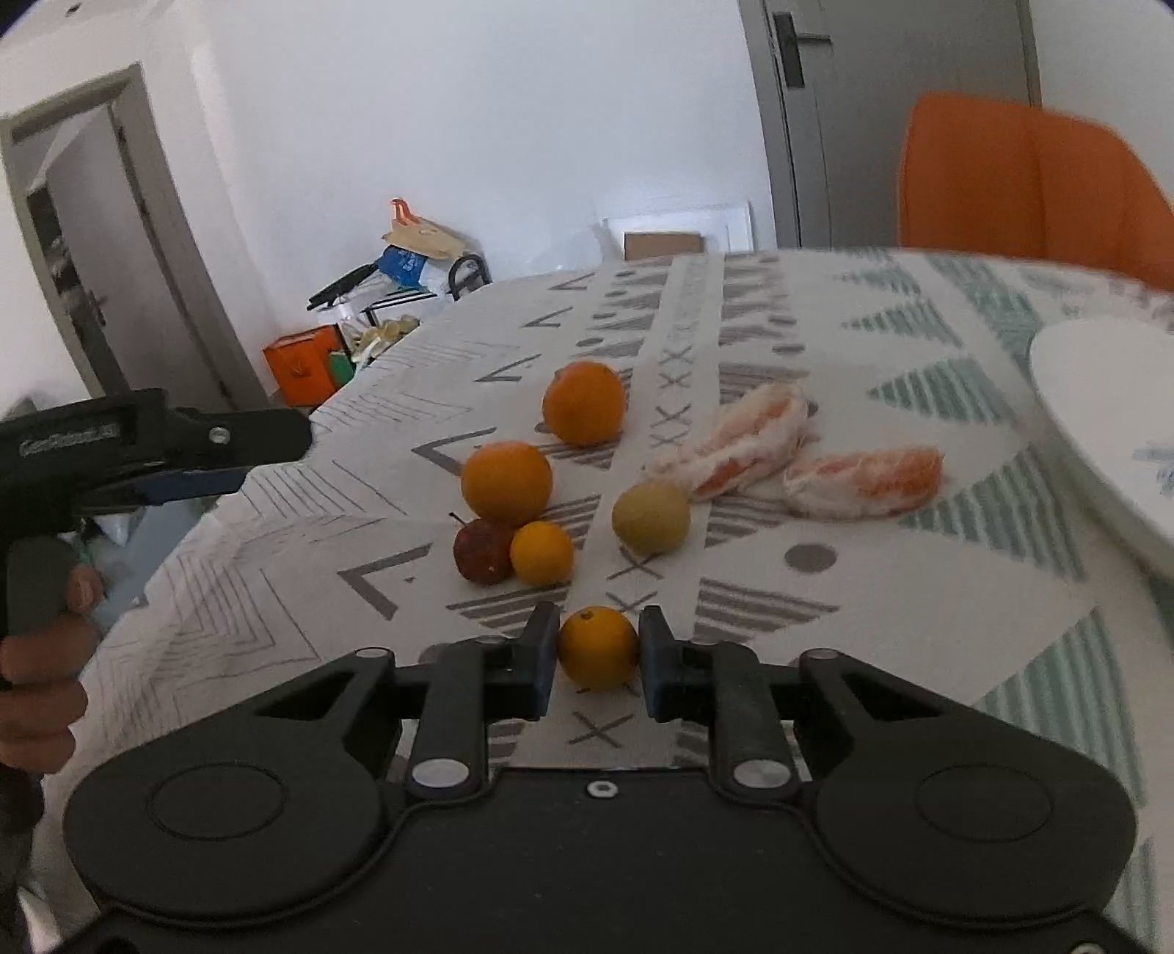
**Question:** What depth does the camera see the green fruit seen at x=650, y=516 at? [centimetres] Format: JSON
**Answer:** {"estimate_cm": 19.6}

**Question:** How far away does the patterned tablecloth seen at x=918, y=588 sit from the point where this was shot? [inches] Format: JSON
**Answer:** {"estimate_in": 6.4}

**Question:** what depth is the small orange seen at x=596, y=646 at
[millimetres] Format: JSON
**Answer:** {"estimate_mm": 120}

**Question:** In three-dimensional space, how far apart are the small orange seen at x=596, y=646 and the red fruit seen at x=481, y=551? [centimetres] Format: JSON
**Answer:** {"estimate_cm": 9.7}

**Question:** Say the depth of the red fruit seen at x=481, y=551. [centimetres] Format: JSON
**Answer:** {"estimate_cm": 20.5}

